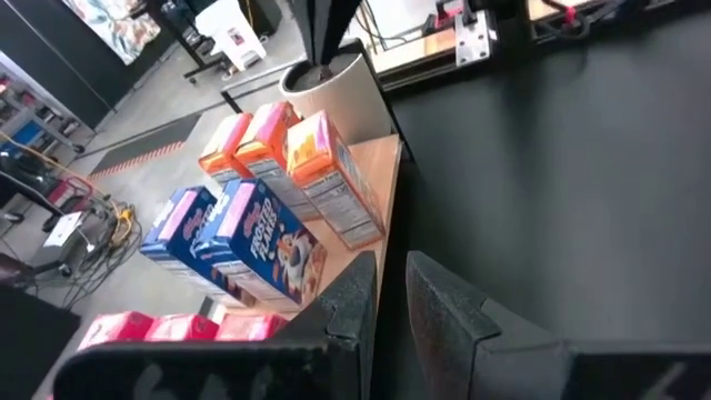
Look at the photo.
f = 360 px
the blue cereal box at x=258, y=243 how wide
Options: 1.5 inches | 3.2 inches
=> 3.2 inches
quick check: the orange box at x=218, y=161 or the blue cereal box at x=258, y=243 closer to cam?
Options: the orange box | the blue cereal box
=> the blue cereal box
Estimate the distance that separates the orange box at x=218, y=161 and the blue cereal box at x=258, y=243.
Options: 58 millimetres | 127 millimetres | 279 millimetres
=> 127 millimetres
